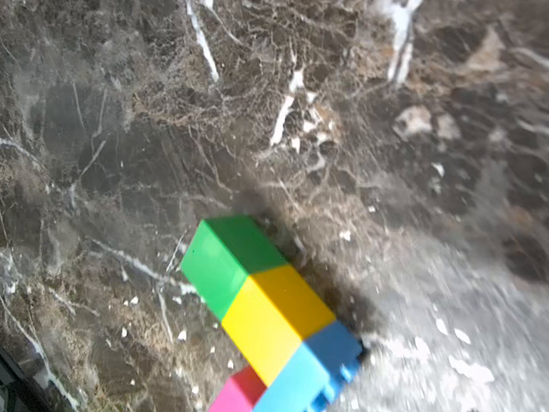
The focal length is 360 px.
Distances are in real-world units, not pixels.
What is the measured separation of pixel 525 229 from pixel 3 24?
1.514 ft

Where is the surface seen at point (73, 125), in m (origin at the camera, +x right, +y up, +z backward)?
(-0.154, 0.058, -0.331)

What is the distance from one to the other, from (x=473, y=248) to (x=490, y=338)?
0.035 meters

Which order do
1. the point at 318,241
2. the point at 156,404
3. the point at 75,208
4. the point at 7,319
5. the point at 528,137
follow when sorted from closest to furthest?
the point at 528,137
the point at 318,241
the point at 156,404
the point at 75,208
the point at 7,319

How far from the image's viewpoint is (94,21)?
303 mm

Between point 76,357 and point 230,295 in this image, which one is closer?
point 230,295

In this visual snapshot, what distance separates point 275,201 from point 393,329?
0.088 metres

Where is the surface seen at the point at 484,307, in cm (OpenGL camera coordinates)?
(8.7, -3.9, -13.2)

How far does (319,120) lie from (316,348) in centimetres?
10.2

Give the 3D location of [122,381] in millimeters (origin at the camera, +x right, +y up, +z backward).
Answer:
(-116, -130, -309)

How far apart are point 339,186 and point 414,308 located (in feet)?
0.214

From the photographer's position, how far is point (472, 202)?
0.135 m

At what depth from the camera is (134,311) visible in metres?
0.292

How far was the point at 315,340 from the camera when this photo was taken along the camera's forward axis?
158mm

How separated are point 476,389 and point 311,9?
0.182 m

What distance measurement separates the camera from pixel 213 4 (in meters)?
0.225

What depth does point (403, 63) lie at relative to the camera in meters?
0.152

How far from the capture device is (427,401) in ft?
0.489

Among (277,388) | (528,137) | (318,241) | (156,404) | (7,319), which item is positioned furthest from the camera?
(7,319)

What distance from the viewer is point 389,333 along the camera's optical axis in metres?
0.160

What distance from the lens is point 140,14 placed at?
26.8cm

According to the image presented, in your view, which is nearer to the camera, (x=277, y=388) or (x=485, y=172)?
(x=485, y=172)

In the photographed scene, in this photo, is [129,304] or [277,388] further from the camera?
[129,304]
